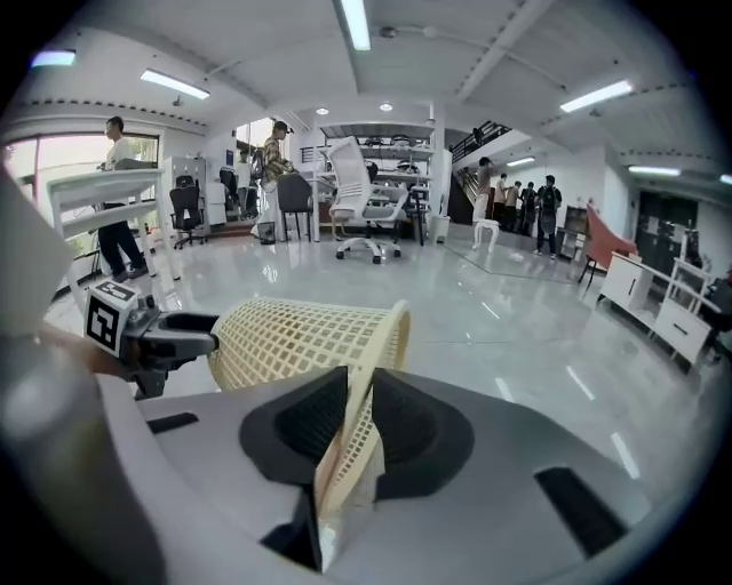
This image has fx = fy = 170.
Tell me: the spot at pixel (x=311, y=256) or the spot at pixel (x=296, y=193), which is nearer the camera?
spot at pixel (x=311, y=256)
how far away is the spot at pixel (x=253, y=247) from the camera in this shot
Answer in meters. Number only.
1.89
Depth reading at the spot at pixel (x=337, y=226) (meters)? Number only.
2.91
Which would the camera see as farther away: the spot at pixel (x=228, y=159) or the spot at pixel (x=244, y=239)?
spot at pixel (x=228, y=159)
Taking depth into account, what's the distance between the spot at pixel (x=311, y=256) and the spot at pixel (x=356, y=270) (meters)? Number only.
0.54
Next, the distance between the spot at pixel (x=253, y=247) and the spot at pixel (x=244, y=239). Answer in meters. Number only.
0.98
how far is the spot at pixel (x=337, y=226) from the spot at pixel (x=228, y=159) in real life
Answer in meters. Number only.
4.45
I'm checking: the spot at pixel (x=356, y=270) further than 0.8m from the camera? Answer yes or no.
yes
